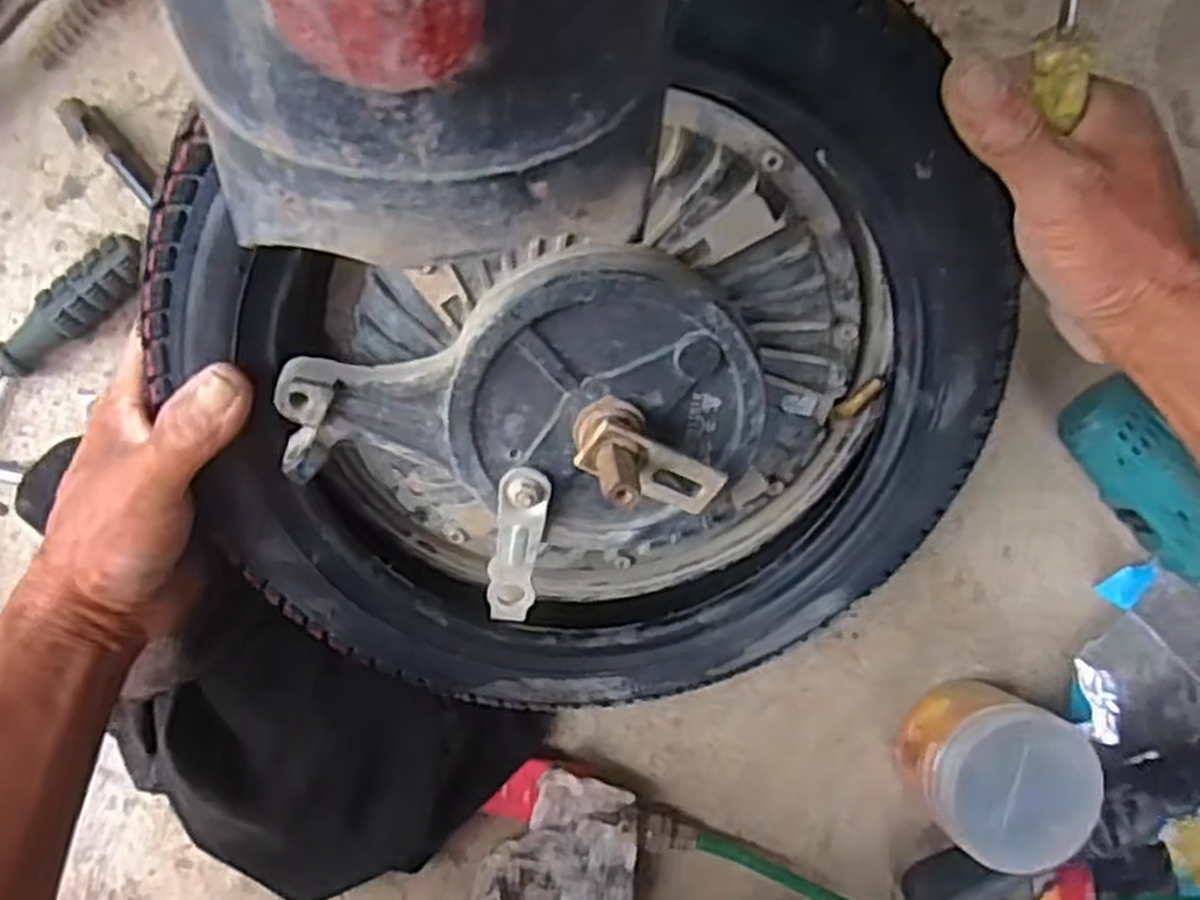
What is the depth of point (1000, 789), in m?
0.464
